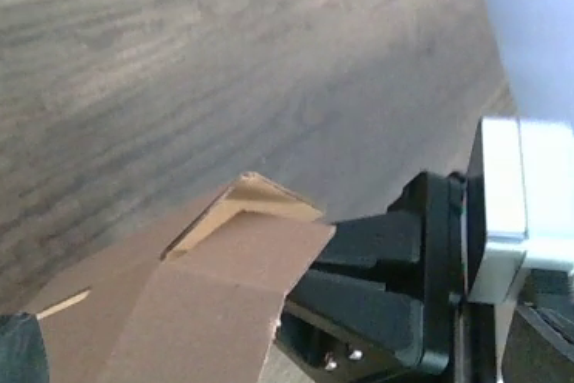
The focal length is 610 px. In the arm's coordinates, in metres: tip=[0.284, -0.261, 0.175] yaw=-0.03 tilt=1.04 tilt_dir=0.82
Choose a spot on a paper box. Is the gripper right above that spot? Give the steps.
Paper box: pixel (161, 323)
Where the gripper would land: (167, 340)
Error right in the picture ≈ 0.002 m
Error up in the picture ≈ 0.003 m
Picture right, in the arm's axes = (cos(yaw), sin(yaw)) = (cos(-0.03), sin(-0.03)) = (1.000, -0.030)
Picture up, in the arm's axes = (-sin(yaw), cos(yaw)) = (0.030, 1.000)
Move = error right × picture right + error up × picture up = 0.002 × (1.000, -0.030) + 0.003 × (0.030, 1.000) = (0.002, 0.003) m
Goal = tip + move = (0.284, -0.261) + (0.002, 0.003) = (0.286, -0.258) m
Distance to move = √(0.002² + 0.003²) = 0.004 m
Lined up (within 0.02 m)? 0.004 < 0.02, so yes
